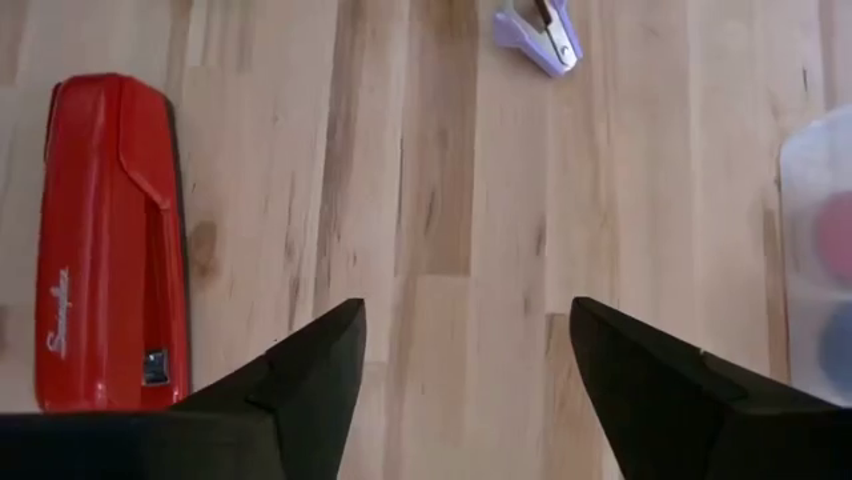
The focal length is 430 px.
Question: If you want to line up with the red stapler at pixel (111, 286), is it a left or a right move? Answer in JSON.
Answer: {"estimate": "left"}

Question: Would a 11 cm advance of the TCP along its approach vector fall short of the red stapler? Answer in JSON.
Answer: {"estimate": false}

